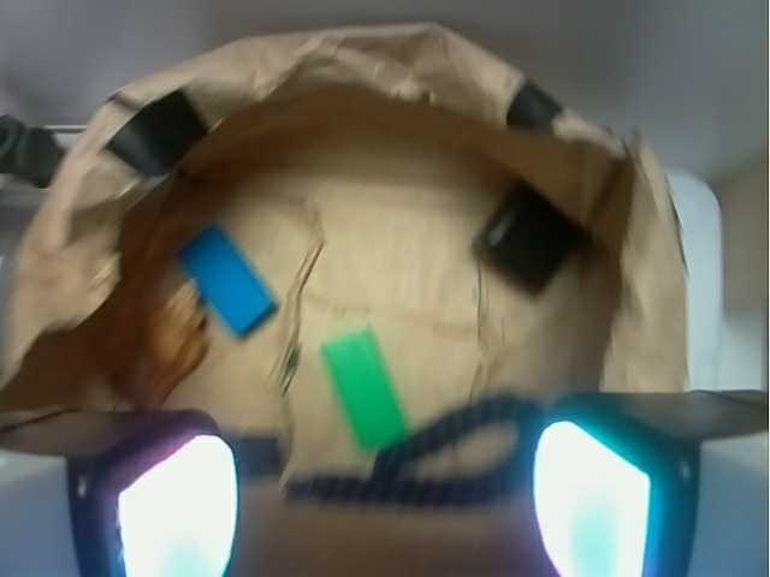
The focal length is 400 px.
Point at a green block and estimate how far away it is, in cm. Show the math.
Position in the image: (356, 367)
Edge pixels: (345, 336), (385, 447)
Apparent span = sqrt((385 - 345)^2 + (447 - 336)^2) = 118 px
Physical span: about 6.4 cm
Depth = focal length * physical span / apparent span = 400 * 6.4 / 118 = 21.7 cm
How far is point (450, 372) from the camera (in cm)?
22.4
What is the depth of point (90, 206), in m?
0.149
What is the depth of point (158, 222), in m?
0.231
